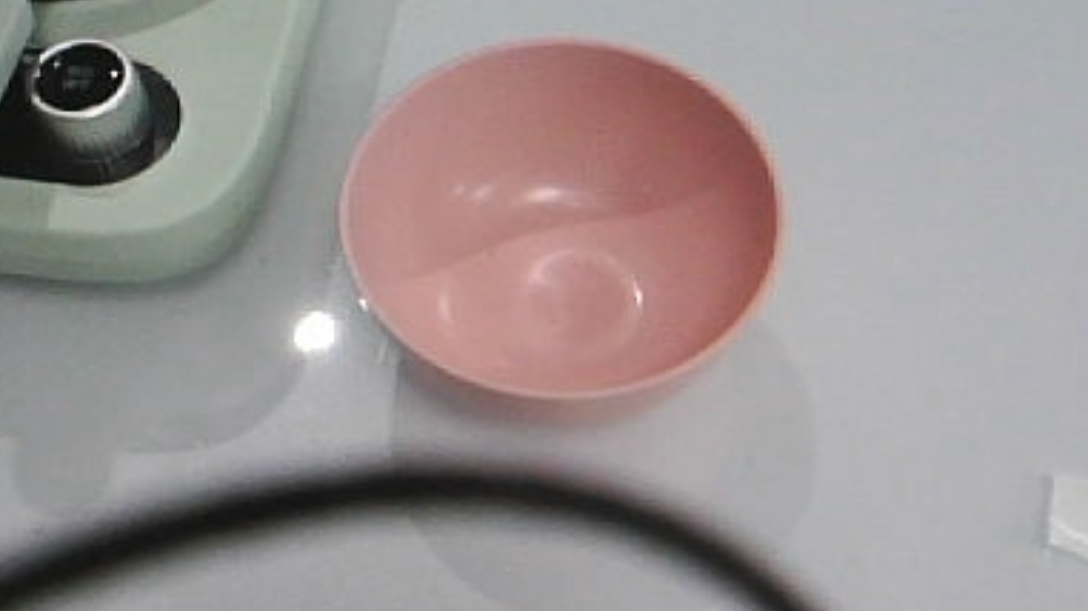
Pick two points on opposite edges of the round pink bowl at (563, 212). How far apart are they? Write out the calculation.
True size: about 13.3 cm
Opposite edges: (341, 219), (778, 219)
Size in the image = 778 - 341 = 437 px
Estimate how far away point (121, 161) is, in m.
0.426
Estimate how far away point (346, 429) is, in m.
0.455
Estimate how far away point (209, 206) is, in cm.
42.5
